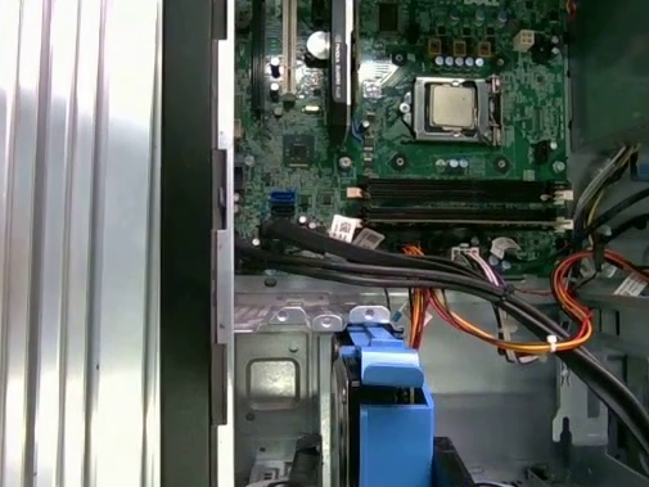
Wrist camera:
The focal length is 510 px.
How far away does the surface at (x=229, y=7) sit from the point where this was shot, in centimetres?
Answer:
That's 20.8 centimetres.
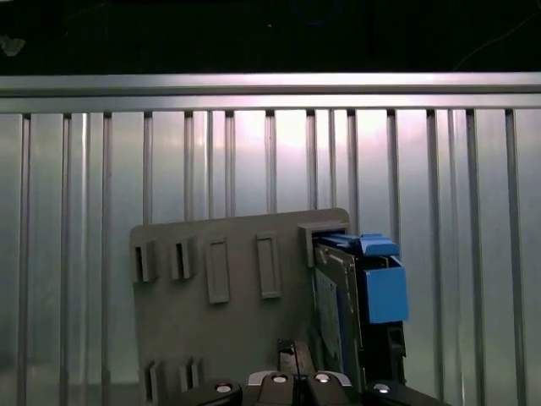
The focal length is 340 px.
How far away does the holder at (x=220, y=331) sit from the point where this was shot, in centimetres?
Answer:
That's 31.0 centimetres.
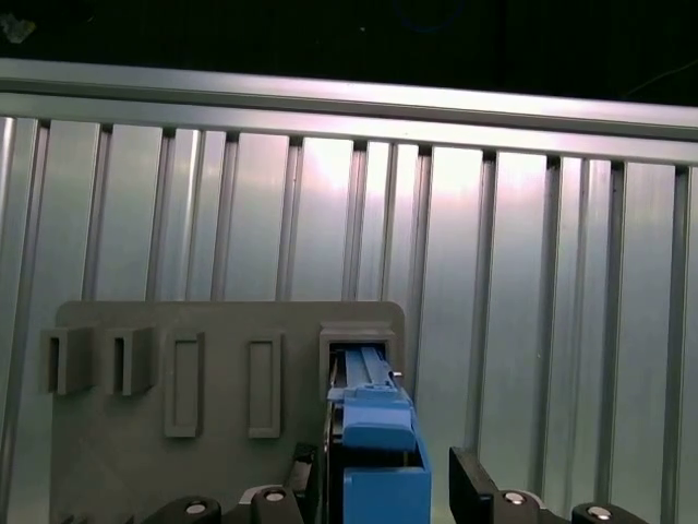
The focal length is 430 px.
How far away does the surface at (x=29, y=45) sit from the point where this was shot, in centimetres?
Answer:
That's 110.8 centimetres.
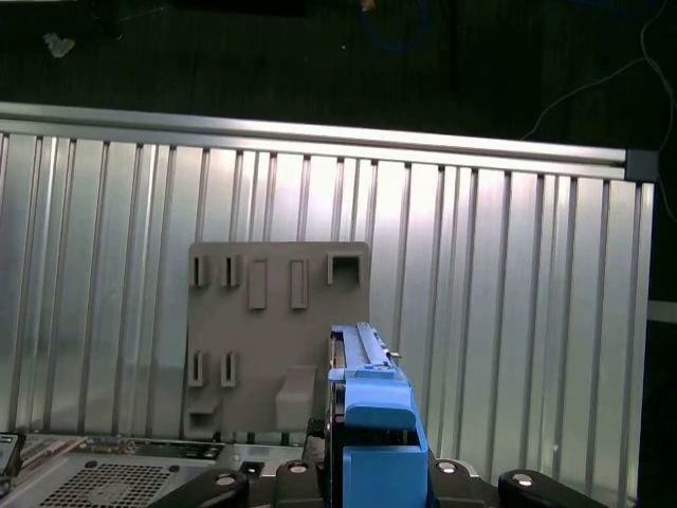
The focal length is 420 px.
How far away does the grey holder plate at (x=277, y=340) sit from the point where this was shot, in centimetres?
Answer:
That's 47.6 centimetres.
